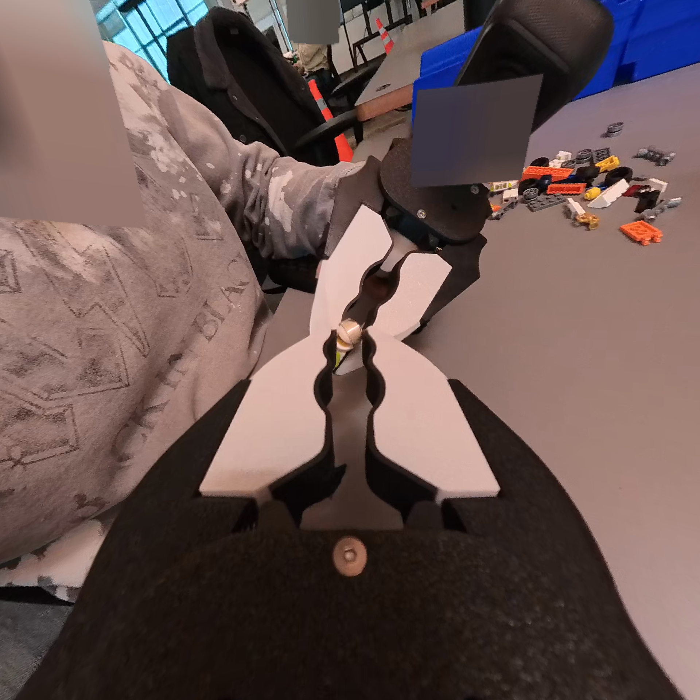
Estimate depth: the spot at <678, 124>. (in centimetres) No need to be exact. around 33 centimetres
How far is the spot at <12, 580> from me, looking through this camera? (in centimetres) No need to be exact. around 24 centimetres
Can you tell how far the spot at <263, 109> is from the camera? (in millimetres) around 916 millimetres
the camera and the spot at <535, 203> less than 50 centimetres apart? yes
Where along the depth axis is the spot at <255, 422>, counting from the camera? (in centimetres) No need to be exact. around 8 centimetres
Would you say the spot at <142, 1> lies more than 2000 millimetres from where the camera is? yes
